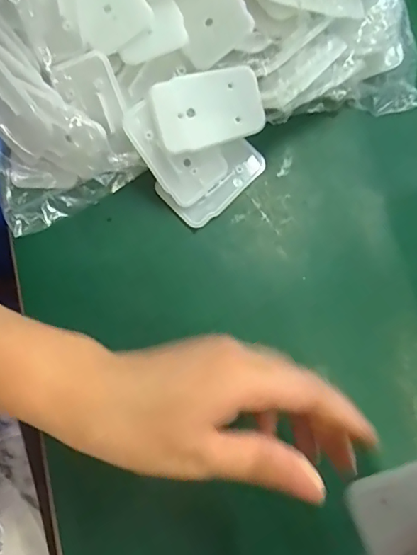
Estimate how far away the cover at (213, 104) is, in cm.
29.2
